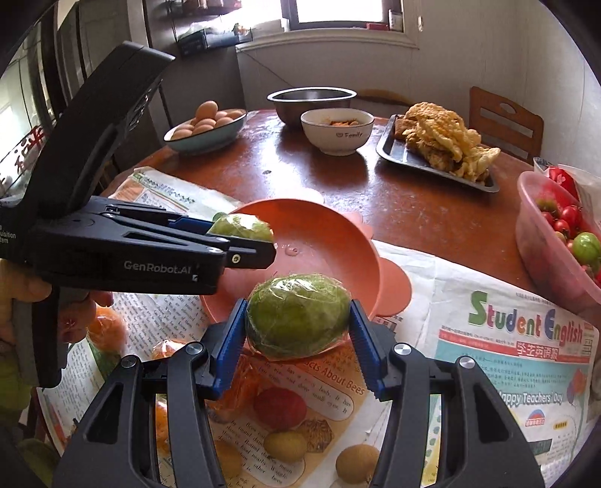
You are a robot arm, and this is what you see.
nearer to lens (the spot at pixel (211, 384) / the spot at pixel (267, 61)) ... The spot at pixel (211, 384).
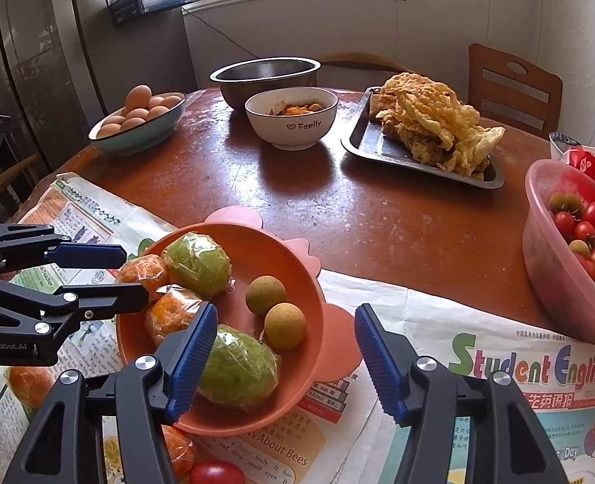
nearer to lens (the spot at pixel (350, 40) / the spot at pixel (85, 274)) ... The spot at pixel (85, 274).
